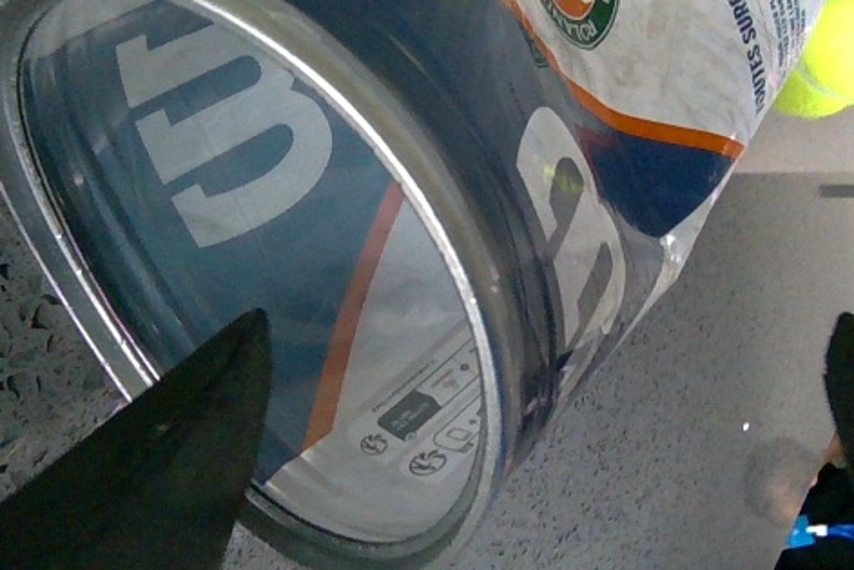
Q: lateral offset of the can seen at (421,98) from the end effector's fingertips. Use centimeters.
left by 1.4cm
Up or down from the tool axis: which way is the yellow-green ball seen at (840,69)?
down
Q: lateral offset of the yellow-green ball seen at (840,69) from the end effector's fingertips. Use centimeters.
right by 15.9cm
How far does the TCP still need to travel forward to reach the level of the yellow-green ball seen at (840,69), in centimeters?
around 23.6cm
